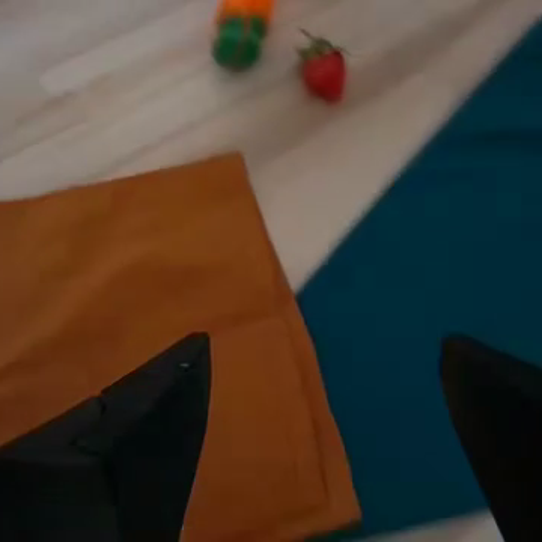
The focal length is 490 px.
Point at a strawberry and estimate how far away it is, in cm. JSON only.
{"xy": [321, 54], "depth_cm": 33.6}
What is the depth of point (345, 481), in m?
0.268
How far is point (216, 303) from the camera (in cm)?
29.0
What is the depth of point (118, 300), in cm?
28.2
